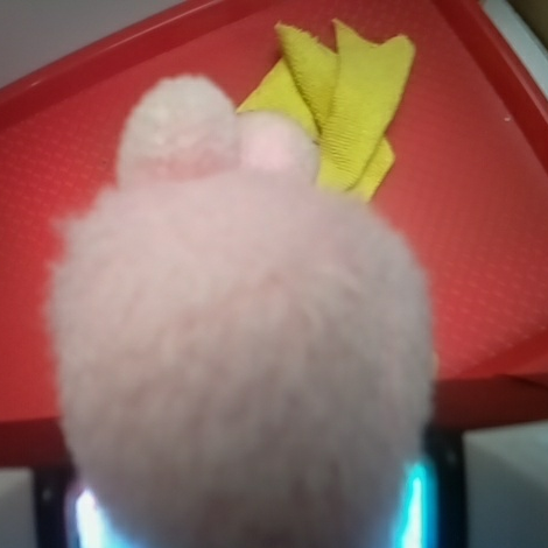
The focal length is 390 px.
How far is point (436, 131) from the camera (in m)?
0.25
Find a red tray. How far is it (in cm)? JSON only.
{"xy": [493, 197], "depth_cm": 24.4}
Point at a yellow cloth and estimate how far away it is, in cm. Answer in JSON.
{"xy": [343, 93], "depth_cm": 24.2}
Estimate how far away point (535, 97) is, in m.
0.24
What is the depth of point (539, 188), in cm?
24.5
